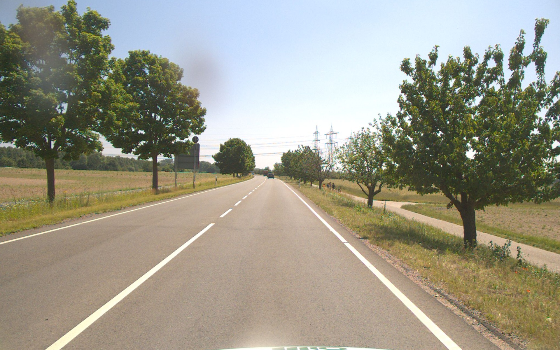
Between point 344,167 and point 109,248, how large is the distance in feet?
68.0

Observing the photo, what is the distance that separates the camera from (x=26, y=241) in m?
10.0

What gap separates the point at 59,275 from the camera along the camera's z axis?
6835 mm

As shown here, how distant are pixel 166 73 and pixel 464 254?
28743mm

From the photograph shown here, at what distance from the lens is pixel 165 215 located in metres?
16.4

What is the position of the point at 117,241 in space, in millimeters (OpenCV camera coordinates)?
(-3669, 1446, 10352)

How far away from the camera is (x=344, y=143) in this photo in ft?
92.6

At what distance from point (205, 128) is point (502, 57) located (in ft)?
90.2

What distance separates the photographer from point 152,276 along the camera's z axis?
6979 millimetres

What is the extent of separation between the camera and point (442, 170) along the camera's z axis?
1346 cm

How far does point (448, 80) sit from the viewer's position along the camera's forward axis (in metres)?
13.8

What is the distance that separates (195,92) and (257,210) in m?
19.6

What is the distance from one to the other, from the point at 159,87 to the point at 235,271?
93.7 feet

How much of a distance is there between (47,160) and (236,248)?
49.4 feet

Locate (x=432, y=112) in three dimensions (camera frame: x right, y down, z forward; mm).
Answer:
(4236, -1624, 13495)

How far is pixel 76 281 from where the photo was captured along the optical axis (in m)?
6.45

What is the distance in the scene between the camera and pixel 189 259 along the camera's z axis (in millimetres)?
8352

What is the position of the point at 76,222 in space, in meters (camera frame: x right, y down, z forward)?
(-6.04, 1.41, 13.69)

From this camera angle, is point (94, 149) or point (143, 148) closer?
point (94, 149)

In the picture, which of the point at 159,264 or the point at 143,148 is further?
the point at 143,148

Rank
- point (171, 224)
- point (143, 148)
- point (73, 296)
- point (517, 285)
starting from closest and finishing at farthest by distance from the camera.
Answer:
point (73, 296)
point (517, 285)
point (171, 224)
point (143, 148)

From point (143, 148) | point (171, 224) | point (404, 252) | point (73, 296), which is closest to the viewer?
point (73, 296)

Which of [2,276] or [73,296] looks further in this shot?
[2,276]
